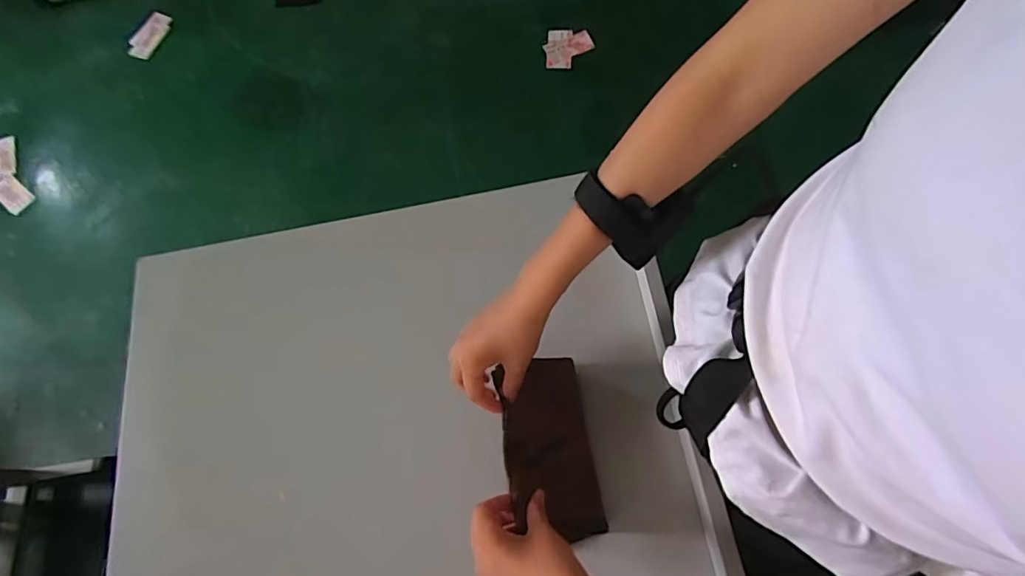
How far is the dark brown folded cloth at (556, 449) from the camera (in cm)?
47.8
